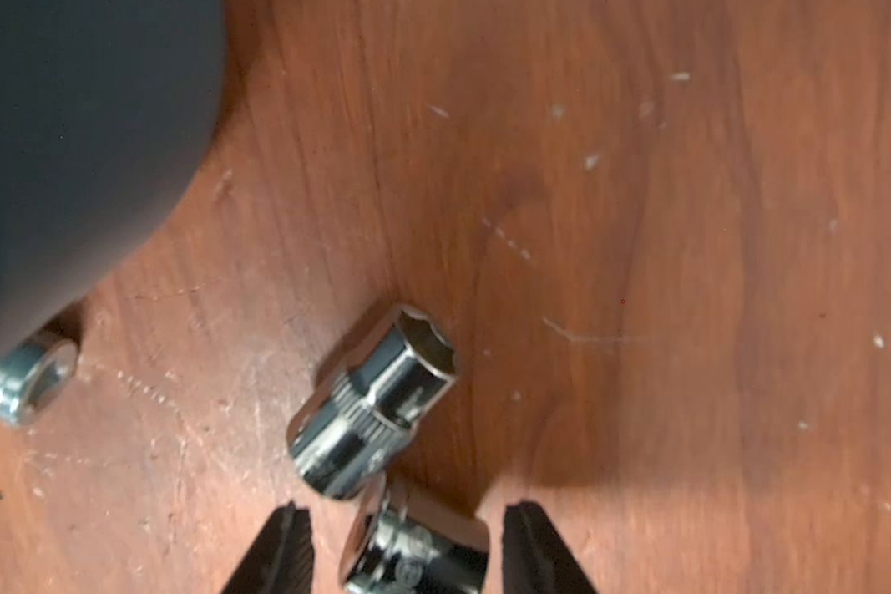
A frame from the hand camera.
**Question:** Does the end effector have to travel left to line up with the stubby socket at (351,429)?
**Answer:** Yes.

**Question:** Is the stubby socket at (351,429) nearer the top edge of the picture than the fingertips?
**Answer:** Yes.

